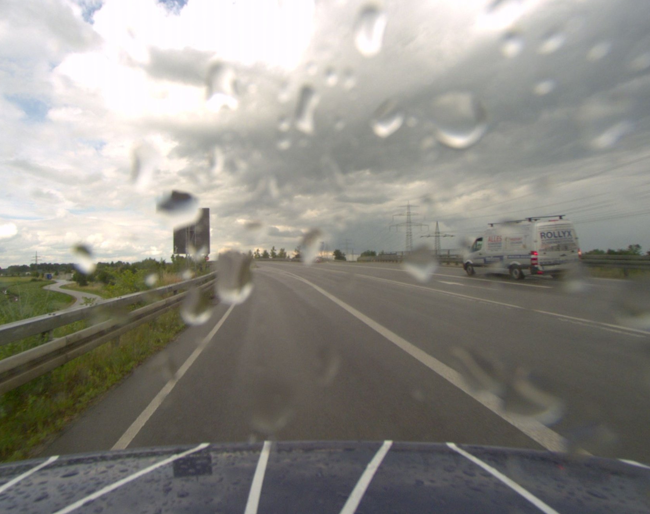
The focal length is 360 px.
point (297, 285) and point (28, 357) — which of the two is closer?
point (28, 357)

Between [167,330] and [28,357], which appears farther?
[167,330]

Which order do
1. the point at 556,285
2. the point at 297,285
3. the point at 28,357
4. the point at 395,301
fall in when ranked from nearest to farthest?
1. the point at 28,357
2. the point at 395,301
3. the point at 556,285
4. the point at 297,285

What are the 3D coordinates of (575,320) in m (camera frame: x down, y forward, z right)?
(1.41, 8.93, 5.42)

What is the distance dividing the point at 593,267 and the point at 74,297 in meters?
79.4

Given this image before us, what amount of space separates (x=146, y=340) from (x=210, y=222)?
12.9 m

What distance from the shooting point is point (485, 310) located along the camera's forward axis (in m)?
10.4

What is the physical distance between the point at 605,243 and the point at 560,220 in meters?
1.60

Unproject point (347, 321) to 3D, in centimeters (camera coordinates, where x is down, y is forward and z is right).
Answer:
(161, 901, 46)

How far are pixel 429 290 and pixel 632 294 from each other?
590cm

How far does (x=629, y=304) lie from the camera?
35.0ft

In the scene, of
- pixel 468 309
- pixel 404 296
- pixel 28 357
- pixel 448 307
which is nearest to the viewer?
pixel 28 357

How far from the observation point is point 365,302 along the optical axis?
41.3ft

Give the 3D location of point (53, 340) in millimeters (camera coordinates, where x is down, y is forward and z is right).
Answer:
(997, 3760, -3241)

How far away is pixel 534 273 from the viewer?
16098mm

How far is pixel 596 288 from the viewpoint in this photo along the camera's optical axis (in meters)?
14.0

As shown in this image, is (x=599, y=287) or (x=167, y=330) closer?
(x=167, y=330)

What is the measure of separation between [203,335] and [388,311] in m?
5.33

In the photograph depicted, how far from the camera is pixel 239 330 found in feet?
26.7

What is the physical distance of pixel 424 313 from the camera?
10.1 m

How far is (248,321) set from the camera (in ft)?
30.3

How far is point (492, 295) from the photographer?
43.2 feet

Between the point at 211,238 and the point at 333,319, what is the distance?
11.4 meters
